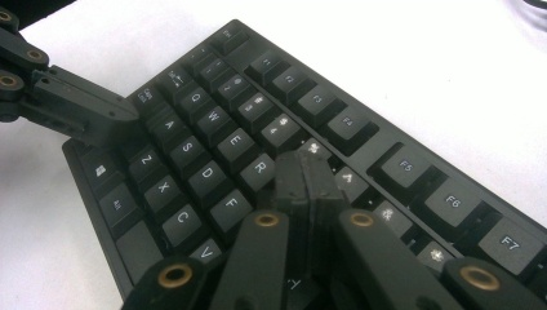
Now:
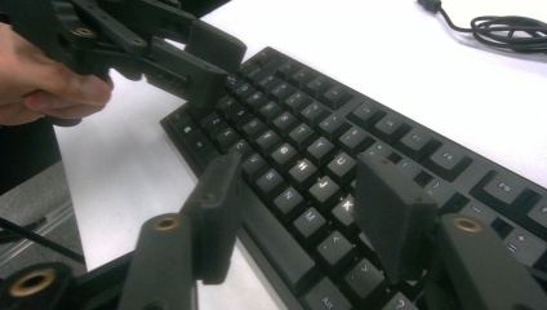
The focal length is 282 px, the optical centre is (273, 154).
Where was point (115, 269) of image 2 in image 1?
on the gripper
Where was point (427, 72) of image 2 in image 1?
[488, 79]
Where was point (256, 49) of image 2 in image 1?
[219, 19]
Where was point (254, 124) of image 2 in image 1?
[209, 175]
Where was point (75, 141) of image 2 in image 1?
out of view
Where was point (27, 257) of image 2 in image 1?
out of view
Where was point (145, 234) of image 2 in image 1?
on the gripper
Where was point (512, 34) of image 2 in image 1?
out of view
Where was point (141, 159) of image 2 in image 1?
[35, 207]
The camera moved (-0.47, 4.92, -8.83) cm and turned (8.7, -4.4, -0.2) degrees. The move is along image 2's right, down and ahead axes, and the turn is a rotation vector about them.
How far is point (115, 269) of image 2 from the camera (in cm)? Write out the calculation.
Same point in image 1: it moves with the camera, so can't triangulate
Depth by eye ≈ 6.2 cm
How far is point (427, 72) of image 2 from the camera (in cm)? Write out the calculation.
Same point in image 1: (488, 79)
Lens distortion: small
Corrected for the turn = (488, 79) rotated by (-8.7, 4.4, 0.2) degrees = (518, 121)
Disparity in x = 518 - 427 = 91 px
Pixels from centre = 518 - 273 = 245 px
Depth = (focal length × move right - pixels from centre × move ahead) / disparity = (282 × (-0.47) - 245 × (-8.83)) / 91 = (-132.54 - (-2163.35)) / 91 = 2030.81 / 91 = 22.3 cm
